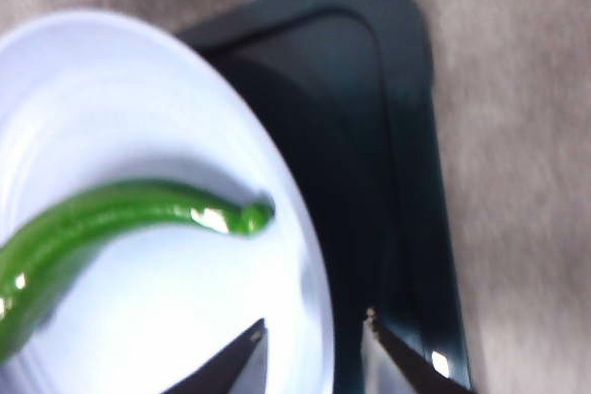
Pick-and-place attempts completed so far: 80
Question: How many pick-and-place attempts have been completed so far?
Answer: A total of 80 pick-and-place attempts have been completed so far.

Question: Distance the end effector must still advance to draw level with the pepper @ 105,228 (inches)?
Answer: 1.8 in

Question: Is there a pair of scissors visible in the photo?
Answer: No, there is no pair of scissors visible in the photo.

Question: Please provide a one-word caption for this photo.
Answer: Pepper

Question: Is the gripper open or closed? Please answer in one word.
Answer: Open

